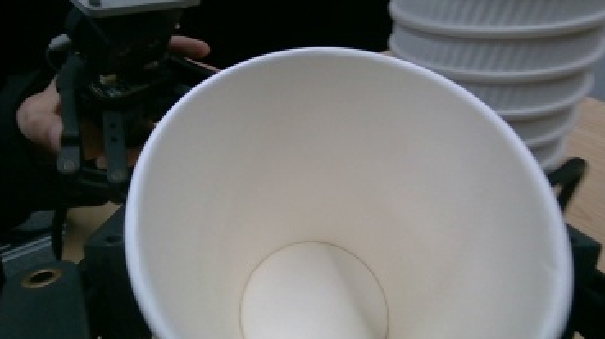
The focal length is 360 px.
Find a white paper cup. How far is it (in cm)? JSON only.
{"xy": [345, 212], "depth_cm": 11.3}
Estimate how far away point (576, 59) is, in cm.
11.9
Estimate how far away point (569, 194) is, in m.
0.17
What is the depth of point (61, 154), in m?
0.17
